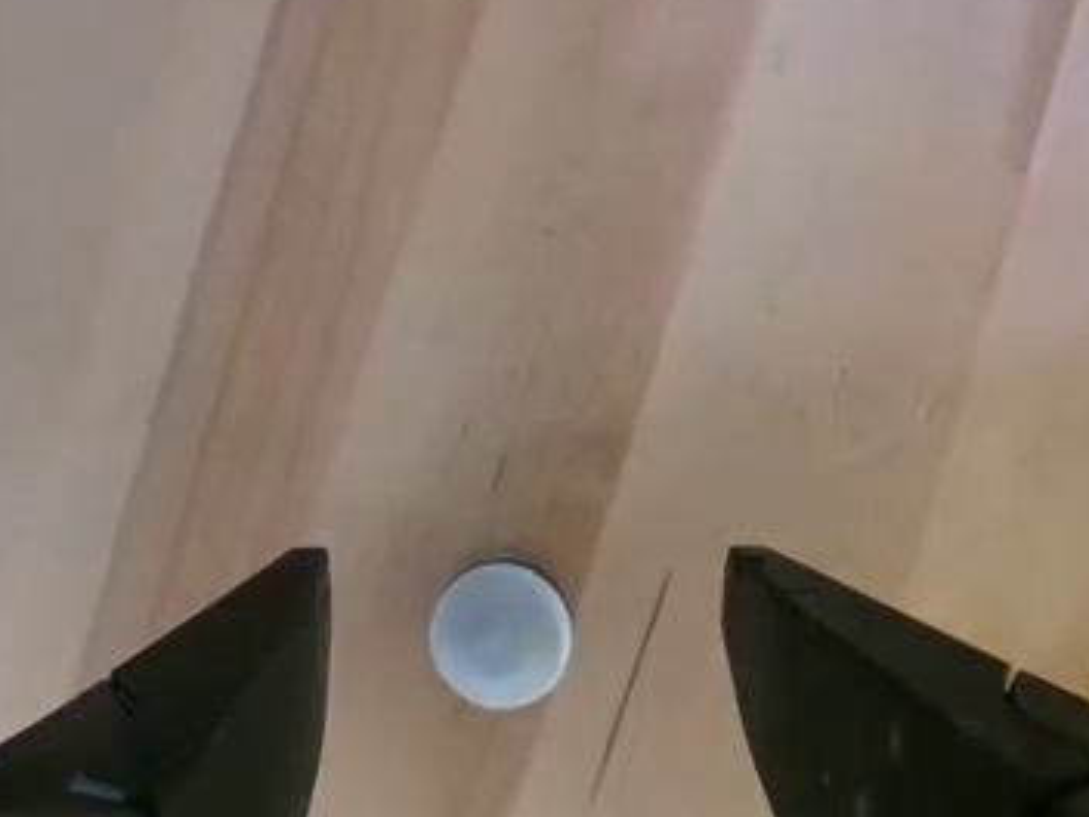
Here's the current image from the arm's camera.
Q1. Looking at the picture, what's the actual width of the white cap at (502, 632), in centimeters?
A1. 1.8 centimetres.

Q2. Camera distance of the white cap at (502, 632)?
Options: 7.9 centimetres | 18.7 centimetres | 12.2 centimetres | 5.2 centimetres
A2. 12.2 centimetres

